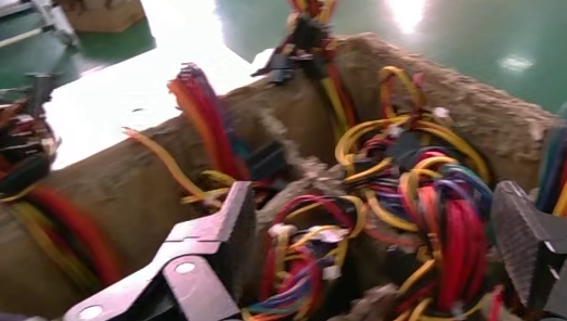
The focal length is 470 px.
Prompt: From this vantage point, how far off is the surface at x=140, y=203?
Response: Approx. 11.7 inches.

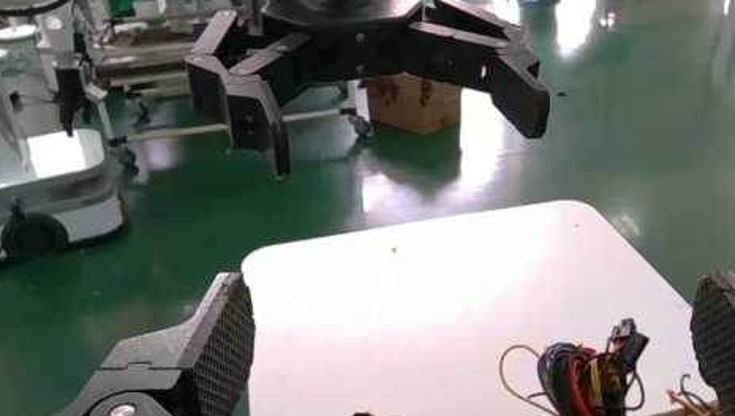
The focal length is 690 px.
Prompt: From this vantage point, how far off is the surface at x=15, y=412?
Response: Approx. 58.6 inches.

